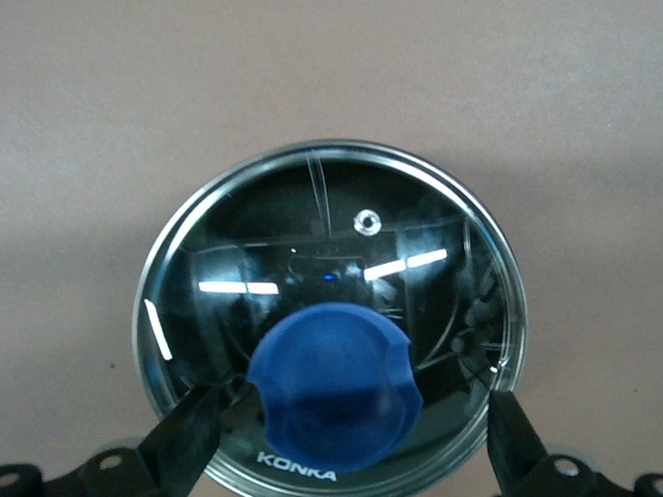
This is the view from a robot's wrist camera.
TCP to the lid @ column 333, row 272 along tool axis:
3.8 centimetres
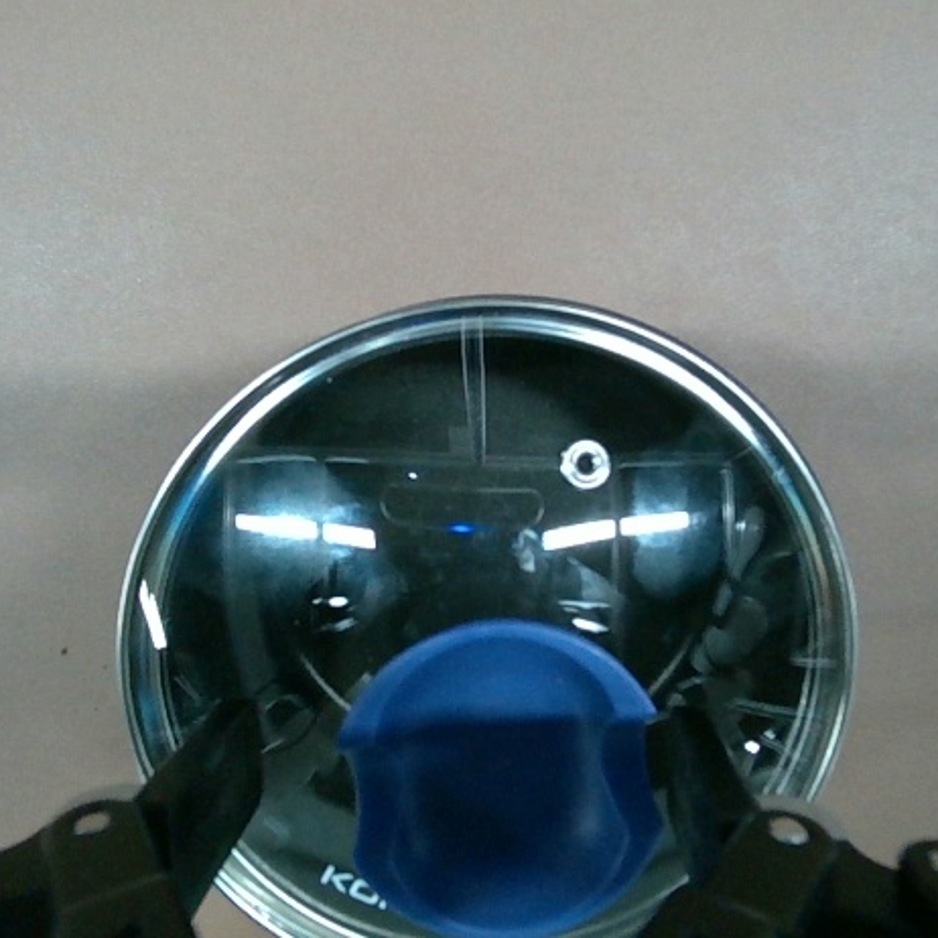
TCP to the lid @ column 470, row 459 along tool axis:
1.8 centimetres
